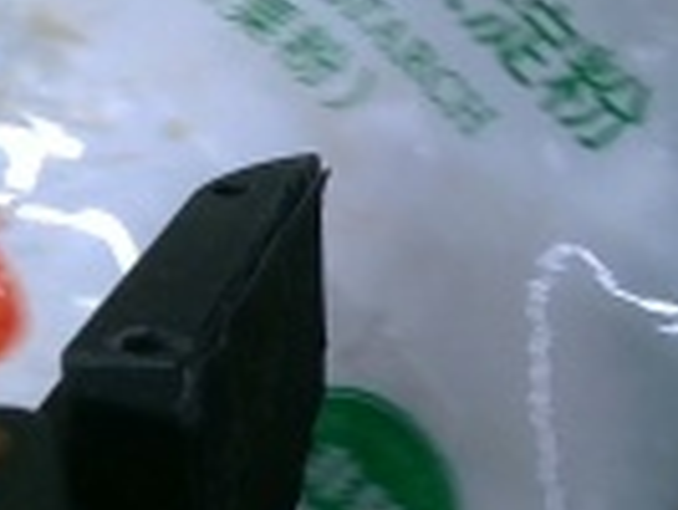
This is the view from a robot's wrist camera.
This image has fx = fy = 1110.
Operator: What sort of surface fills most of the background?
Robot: shiny, pale plastic with printing
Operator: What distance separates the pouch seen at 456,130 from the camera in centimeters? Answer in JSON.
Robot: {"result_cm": 12.5}
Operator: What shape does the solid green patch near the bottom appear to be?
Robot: round
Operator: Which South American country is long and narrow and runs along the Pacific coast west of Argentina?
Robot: Chile
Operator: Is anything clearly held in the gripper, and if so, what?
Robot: no, nothing clearly held
